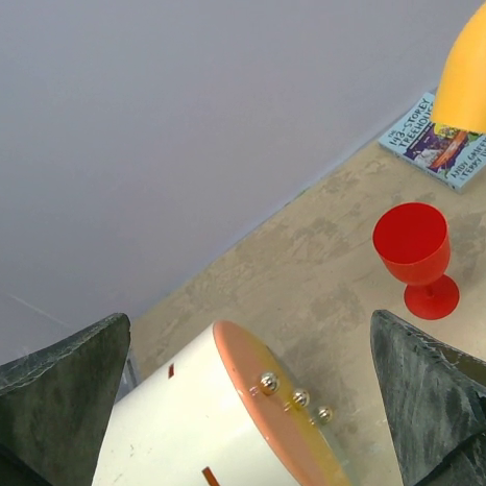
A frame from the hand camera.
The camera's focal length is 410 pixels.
Question: Is the white cylinder located at (188, 420) still farther away than 1 inch along the line the tool tip is pointing?
A: Yes B: No
Answer: A

Question: Horizontal alignment with the white cylinder located at (188, 420) requires moving which way, left or right?
A: right B: left
Answer: B

